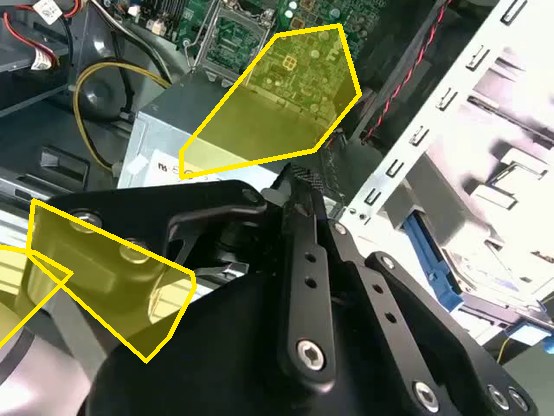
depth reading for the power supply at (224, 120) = 24.5 cm.
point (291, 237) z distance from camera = 10.0 cm.
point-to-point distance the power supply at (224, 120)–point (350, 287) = 18.0 cm.
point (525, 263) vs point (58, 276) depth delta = 38.3 cm.
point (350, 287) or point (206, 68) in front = Point (350, 287).
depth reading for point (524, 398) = 8.0 cm.
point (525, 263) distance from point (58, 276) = 54.1 cm.
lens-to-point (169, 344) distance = 6.1 cm.
